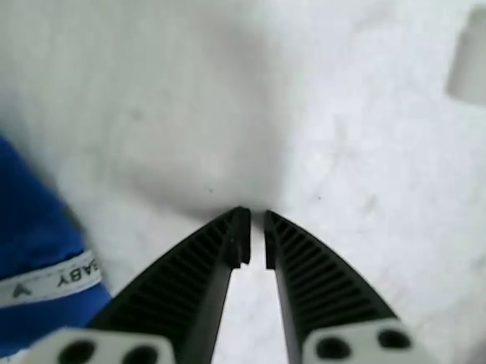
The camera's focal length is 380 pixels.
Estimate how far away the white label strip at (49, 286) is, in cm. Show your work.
Actual size ≈ 1.2 cm
Edge pixels: (43, 268), (53, 298)
Apparent size = √((53 − 43)² + (298 − 268)²) = 32 px
Distance from the camera = focal length × actual size ÷ apparent size = 380 × 1.2 ÷ 32 = 14.2 cm
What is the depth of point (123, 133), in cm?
14.4
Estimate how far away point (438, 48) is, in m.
0.130
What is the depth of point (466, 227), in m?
0.167
